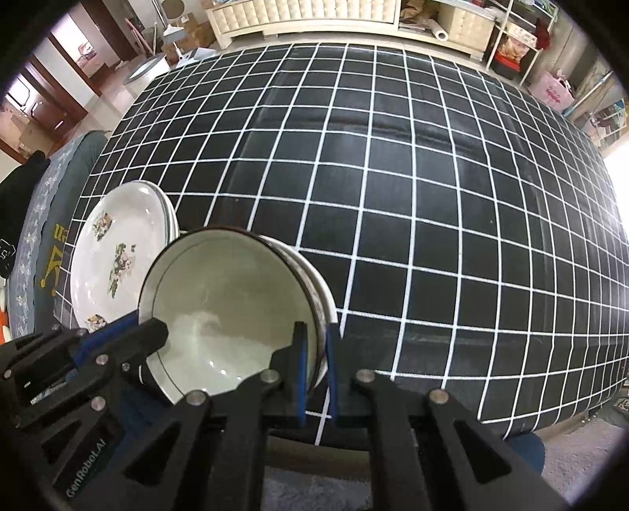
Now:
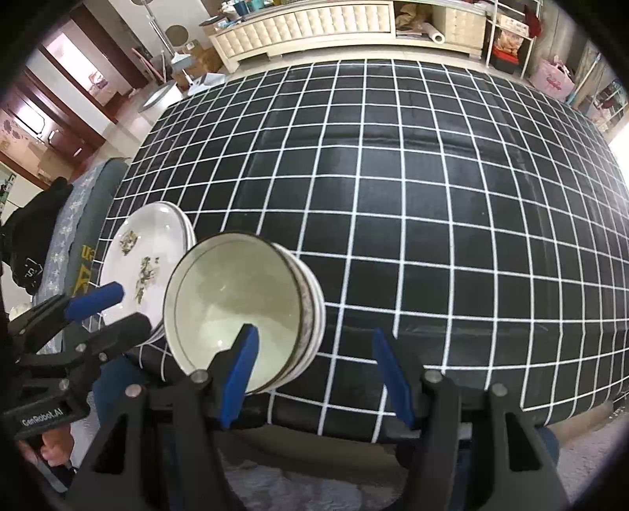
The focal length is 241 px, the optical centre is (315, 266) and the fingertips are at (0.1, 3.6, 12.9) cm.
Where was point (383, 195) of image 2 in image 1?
[392, 192]
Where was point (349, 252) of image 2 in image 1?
[355, 252]
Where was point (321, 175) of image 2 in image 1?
[325, 163]
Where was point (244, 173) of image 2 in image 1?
[236, 153]
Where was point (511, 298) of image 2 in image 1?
[512, 310]
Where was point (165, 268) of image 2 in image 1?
[142, 258]
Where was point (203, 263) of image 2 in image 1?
[190, 258]
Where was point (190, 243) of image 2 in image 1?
[173, 232]
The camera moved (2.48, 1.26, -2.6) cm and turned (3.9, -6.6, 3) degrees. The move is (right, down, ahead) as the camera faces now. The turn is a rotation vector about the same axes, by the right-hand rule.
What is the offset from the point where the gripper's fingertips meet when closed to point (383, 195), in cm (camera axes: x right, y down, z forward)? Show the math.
In image 1: (392, 192)
Lens distortion: small
Corrected for the turn = (392, 192) rotated by (-3.9, 6.6, -3) degrees = (418, 202)
Parallax in x = 418 - 383 = 35 px
Pixels from centre = 418 - 315 = 103 px
Depth = (focal length * move right - pixels from centre * move ahead) / parallax = (241 * 2.48 - 103 * (-2.6)) / 35 = (597.68 - (-267.8)) / 35 = 865.48 / 35 = 24.7 cm
Right of the camera ≈ 7.3 cm
Down from the camera ≈ -7.7 cm
Offset = (right, down, depth) - fingertips = (7.3, -7.7, 24.7) - (0.1, 3.6, 12.9) = (7.2, -11.3, 11.8) cm
If I closed now, would that point be between the fingertips? no
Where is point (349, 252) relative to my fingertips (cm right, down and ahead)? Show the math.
In image 1: (355, 252)
Lens distortion: small
Corrected for the turn = (355, 252) rotated by (-3.9, 6.6, -3) degrees = (384, 265)
Parallax in x = 384 - 349 = 35 px
Pixels from centre = 384 - 315 = 69 px
Depth = (focal length * move right - pixels from centre * move ahead) / parallax = (241 * 2.48 - 69 * (-2.6)) / 35 = (597.68 - (-179.4)) / 35 = 777.08 / 35 = 22.2 cm
Right of the camera = (x - centre x) * depth / focal length = (349 - 315) * 22.2 / 241 = 3.1 cm
Down from the camera = (y - centre y) * depth / focal length = (252 - 266) * 22.2 / 241 = -1.3 cm
Offset = (right, down, depth) - fingertips = (3.1, -1.3, 22.2) - (0.1, 3.6, 12.9) = (3.0, -4.9, 9.3) cm
If I closed now, would that point be between the fingertips? no
